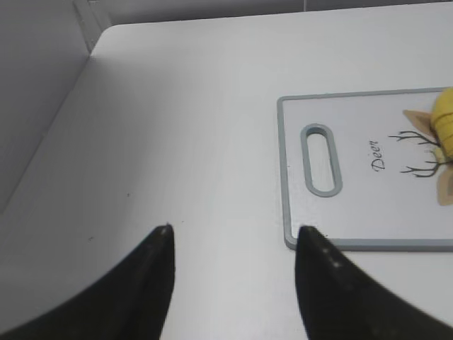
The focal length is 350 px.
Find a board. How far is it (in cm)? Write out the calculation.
Pixel: (381, 208)
Edge pixels: (281, 178), (444, 169)
Size in the image = sqrt((444 - 281)**2 + (178 - 169)**2) = 163 px
True size ~ 17.3 cm
Distance from the camera = focal length * true size / size in the image = 350 * 17.3 / 163 = 37.1 cm
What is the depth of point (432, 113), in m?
0.410
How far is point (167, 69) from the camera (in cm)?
56.1
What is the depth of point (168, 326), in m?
0.315
